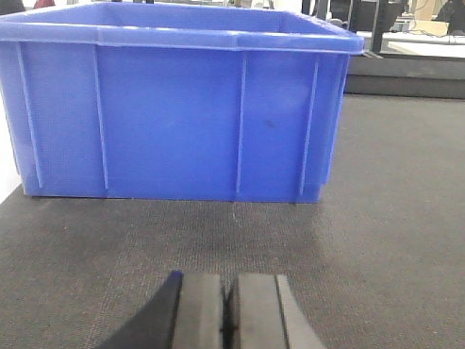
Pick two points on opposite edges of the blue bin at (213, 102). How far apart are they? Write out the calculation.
Actual size ≈ 31.7 cm
Opposite edges: (3, 97), (340, 105)
Size in the image = √((340 - 3)² + (105 - 97)²) = 337 px
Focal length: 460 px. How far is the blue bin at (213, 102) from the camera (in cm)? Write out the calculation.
Depth = focal length · actual size / size in the image = 460 · 31.7 / 337 = 43.3 cm
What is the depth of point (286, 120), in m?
0.455
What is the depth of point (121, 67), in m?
0.419
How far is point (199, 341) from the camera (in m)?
0.086
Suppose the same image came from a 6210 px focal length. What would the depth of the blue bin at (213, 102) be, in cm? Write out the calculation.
Depth = focal length · actual size / size in the image = 6210 · 31.7 / 337 = 584.1 cm
